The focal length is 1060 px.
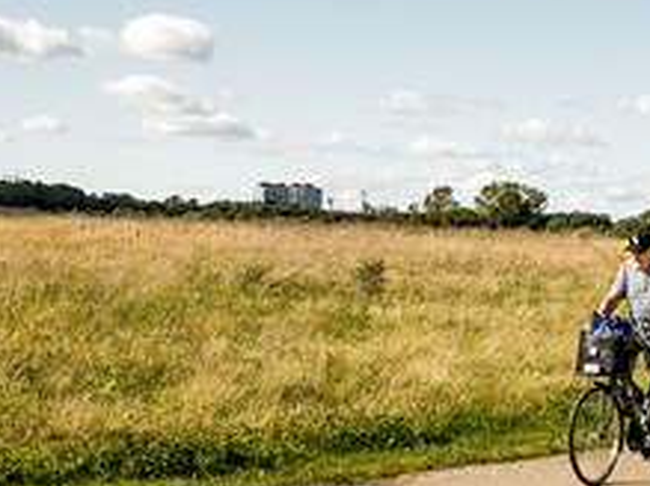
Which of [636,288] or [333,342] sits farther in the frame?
[333,342]

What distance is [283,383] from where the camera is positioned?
1625 cm

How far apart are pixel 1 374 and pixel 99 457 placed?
4386 mm

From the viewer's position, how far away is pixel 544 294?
32.3m

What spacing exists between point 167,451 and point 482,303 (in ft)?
59.4

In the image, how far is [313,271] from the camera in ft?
107

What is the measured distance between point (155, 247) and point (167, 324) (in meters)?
17.3

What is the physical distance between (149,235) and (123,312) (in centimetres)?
2178

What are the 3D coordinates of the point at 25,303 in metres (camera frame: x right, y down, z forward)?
(-6.41, 1.31, 22.52)

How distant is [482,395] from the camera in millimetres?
16527

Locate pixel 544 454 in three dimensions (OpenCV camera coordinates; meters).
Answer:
(2.82, 2.73, 13.68)

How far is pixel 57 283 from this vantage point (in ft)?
85.2

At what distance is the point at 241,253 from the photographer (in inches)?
1482

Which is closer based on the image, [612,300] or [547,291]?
[612,300]

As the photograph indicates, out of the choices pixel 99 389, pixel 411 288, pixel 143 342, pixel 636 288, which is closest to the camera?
pixel 636 288

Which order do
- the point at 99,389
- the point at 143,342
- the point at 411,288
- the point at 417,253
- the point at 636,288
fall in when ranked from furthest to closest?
the point at 417,253 > the point at 411,288 > the point at 143,342 > the point at 99,389 > the point at 636,288

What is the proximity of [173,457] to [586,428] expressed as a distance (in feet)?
15.8

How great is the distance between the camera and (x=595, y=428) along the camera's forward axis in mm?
12399

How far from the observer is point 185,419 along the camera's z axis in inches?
545

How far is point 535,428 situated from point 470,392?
1.49 metres

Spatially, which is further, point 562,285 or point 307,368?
point 562,285

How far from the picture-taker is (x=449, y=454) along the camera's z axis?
13537 mm

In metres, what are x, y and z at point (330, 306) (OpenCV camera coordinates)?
(0.14, 1.57, 26.02)
